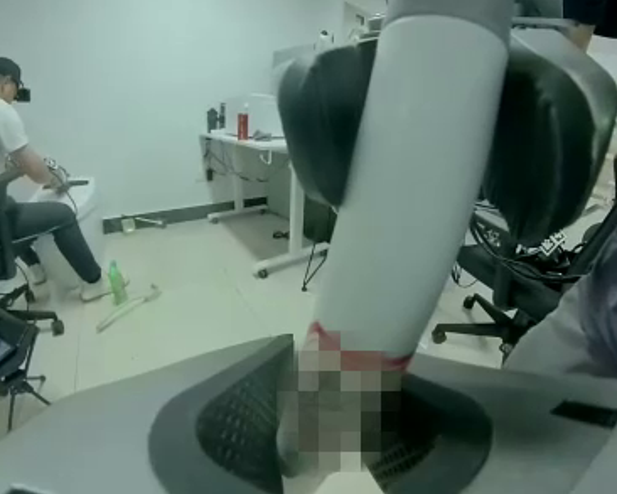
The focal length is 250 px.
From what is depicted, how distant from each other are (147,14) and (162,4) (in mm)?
139

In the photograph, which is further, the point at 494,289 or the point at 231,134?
the point at 231,134

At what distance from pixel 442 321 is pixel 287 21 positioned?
2.592 meters

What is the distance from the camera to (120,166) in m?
1.586

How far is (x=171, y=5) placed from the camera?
1219 mm

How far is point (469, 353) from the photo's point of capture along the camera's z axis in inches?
39.50

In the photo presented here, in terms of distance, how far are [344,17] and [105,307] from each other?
304.2cm

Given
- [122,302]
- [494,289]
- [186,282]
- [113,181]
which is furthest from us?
[113,181]

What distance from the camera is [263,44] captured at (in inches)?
68.15

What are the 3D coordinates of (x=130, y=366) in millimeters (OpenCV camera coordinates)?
(-683, 489, 856)

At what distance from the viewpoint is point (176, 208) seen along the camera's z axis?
6.475 feet

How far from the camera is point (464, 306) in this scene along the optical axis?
1282mm

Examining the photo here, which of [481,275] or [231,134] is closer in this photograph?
[481,275]

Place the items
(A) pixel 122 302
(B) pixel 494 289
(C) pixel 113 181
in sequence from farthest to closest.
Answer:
(C) pixel 113 181, (A) pixel 122 302, (B) pixel 494 289

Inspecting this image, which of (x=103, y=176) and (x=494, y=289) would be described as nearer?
(x=494, y=289)

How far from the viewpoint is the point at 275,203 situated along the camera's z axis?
2314 mm

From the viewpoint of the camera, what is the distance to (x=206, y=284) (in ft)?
4.523

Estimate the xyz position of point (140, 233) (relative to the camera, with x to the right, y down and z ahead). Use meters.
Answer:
(-1.306, -0.070, 1.787)

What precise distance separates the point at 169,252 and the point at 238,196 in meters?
0.833

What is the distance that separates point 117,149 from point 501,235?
7.456 feet

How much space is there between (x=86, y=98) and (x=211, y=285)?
157.4 centimetres

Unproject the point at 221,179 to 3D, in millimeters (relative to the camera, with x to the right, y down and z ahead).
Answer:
(-764, -576, 2102)

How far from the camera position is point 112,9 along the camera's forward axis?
1.012m
